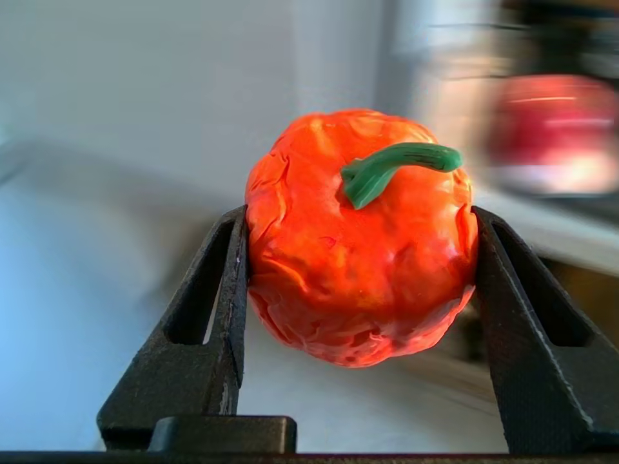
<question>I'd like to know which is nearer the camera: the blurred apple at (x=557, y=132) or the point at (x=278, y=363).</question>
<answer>the blurred apple at (x=557, y=132)</answer>
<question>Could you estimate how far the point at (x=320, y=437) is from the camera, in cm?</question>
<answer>approximately 100.9 cm</answer>
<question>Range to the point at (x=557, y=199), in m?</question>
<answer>approximately 0.386 m</answer>
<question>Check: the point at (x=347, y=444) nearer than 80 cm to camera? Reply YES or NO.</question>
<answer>NO</answer>
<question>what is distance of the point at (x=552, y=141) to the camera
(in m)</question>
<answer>approximately 0.382 m</answer>
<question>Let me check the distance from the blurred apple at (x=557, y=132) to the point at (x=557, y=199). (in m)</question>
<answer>approximately 0.063 m</answer>
